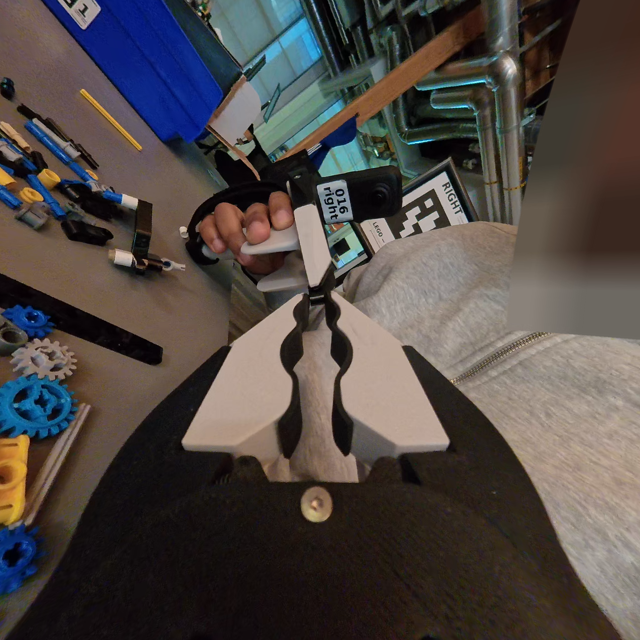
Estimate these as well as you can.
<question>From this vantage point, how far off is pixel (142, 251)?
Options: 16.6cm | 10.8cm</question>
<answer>16.6cm</answer>
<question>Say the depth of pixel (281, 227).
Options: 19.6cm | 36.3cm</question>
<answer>19.6cm</answer>
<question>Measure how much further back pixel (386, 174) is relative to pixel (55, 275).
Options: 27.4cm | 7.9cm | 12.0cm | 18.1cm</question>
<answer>12.0cm</answer>
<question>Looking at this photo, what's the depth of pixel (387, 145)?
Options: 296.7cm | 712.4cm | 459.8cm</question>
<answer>459.8cm</answer>
